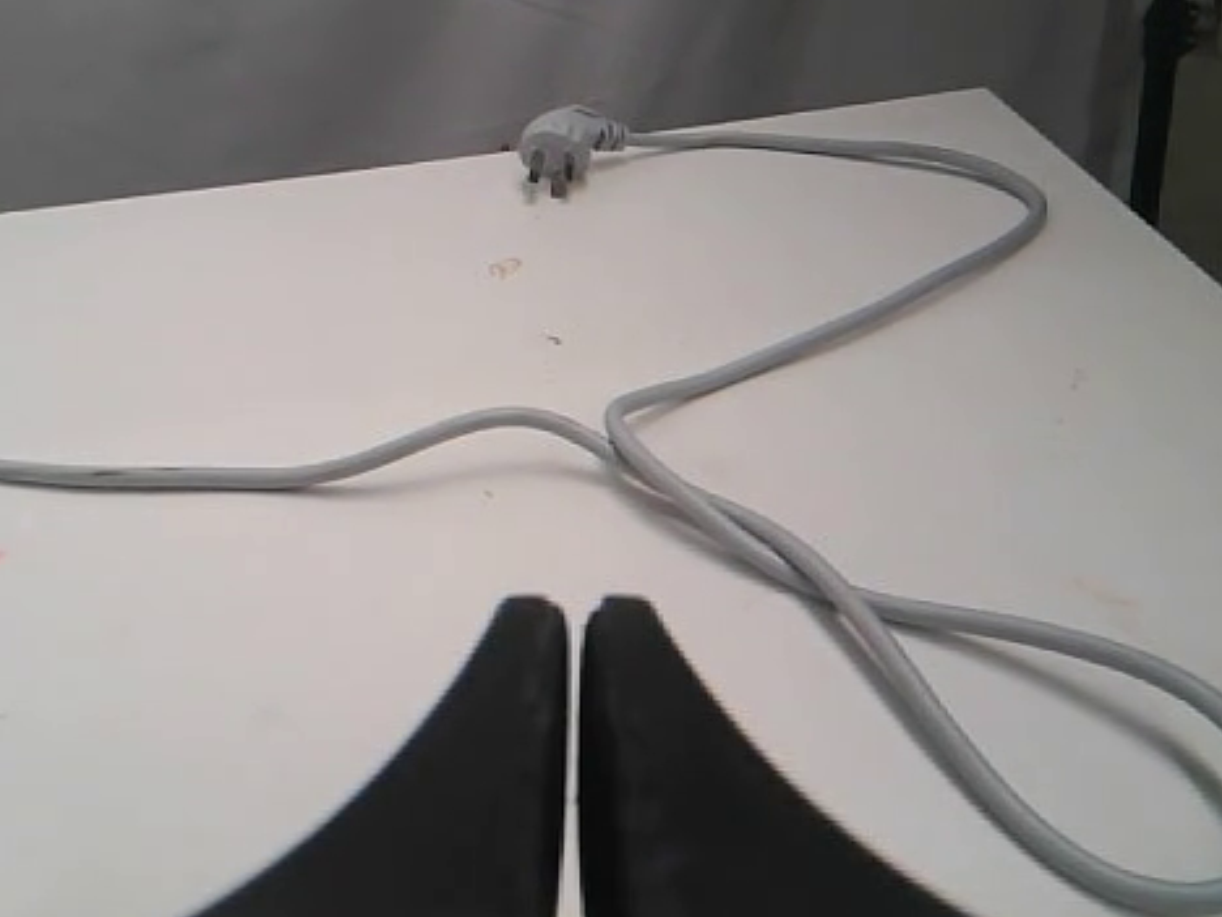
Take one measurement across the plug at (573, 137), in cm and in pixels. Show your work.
True span ≈ 4.7 cm
Edge pixels: (528, 176), (599, 115)
Apparent span = √((599 − 528)² + (176 − 115)²) = 94 px
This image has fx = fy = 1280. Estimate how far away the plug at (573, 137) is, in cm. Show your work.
Depth = focal length × true span ÷ apparent span = 1280 × 4.7 ÷ 94 = 64.0 cm
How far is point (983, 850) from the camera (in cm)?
30.6
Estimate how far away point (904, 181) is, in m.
0.612
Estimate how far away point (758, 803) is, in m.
0.080
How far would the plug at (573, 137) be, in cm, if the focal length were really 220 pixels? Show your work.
Depth = focal length × true span ÷ apparent span = 220 × 4.7 ÷ 94 = 11.0 cm
